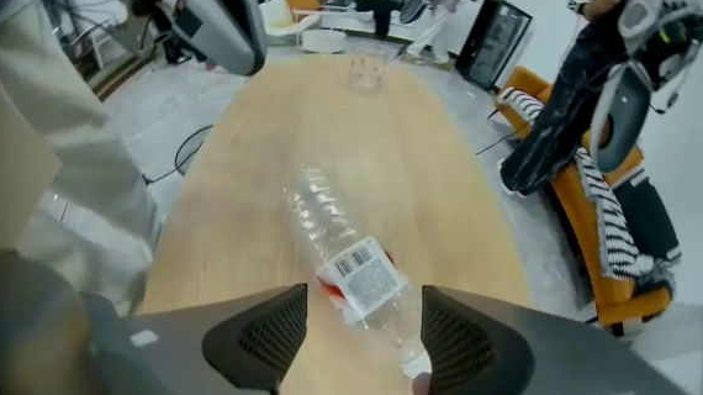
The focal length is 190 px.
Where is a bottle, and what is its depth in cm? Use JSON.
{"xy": [361, 280], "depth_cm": 13.6}
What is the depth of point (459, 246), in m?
0.23
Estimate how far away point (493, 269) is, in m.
0.21
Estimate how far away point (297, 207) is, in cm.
22.2
